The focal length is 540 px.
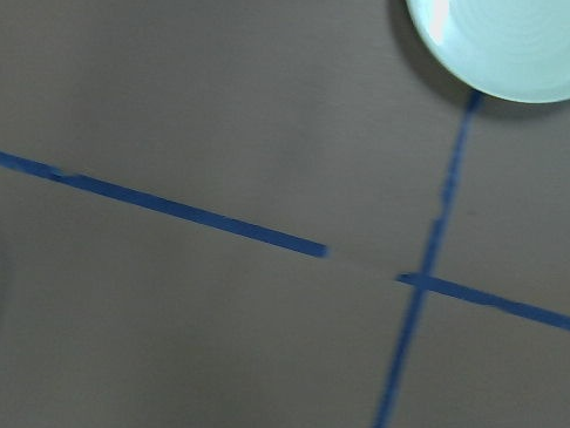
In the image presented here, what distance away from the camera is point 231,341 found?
0.377 meters

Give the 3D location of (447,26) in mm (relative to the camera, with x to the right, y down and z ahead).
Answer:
(119, -138, 397)

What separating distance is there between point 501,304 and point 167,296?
0.779ft

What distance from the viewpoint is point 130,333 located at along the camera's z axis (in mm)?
372

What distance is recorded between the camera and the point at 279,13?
391 mm

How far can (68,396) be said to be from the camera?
0.367 m

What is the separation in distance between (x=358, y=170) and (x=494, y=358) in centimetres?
16.5

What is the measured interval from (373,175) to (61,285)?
230 millimetres

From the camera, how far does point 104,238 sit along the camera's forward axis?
374 millimetres

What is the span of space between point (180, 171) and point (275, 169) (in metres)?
0.067

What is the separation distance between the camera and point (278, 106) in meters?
0.387

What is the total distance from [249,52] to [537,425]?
0.337 m

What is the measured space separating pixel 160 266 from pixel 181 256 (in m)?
0.016

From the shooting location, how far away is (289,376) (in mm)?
378

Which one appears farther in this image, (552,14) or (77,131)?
(552,14)

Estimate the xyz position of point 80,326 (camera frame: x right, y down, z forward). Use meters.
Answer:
(-0.139, 0.077, 0.370)

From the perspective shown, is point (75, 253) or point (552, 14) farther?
point (552, 14)

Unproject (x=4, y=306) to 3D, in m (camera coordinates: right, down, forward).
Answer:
(-0.190, 0.063, 0.366)

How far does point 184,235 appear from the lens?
378mm

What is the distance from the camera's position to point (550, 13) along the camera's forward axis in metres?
0.404
